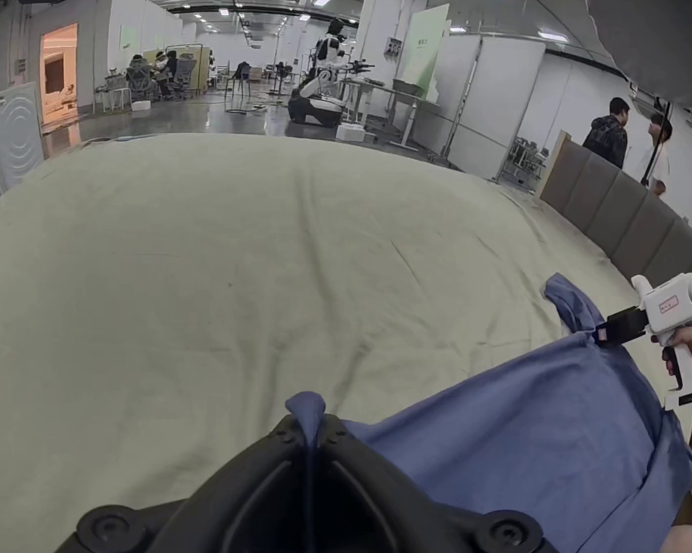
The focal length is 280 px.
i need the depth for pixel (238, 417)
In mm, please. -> That's 155 mm.
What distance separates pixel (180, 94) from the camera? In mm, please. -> Somewhere near 4671 mm.
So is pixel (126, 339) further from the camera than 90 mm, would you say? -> Yes.
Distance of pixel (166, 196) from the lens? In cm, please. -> The camera is 36.0 cm from pixel (166, 196).
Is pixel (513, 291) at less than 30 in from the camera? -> Yes.
